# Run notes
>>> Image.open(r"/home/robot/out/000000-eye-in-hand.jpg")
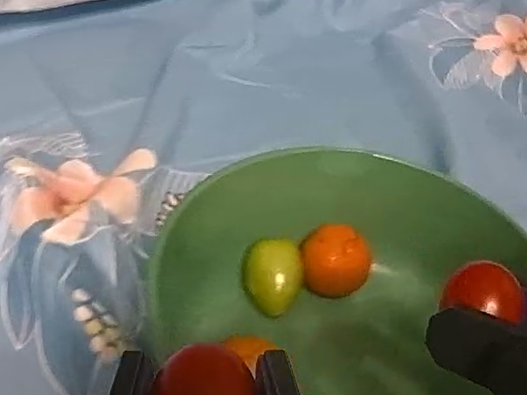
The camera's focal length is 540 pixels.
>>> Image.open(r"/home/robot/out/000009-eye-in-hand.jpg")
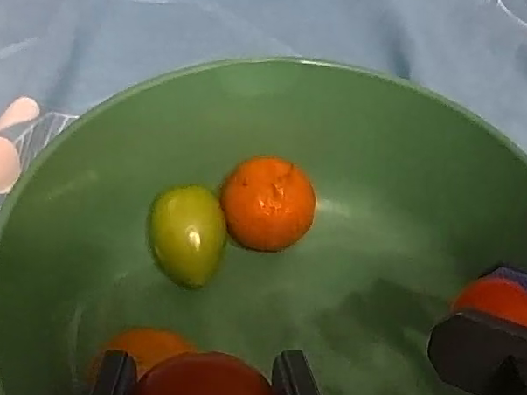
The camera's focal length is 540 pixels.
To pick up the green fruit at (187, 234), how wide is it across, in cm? 3.4 cm.
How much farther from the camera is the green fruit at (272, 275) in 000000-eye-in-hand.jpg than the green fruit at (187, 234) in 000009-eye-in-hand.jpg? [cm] 6.5 cm.
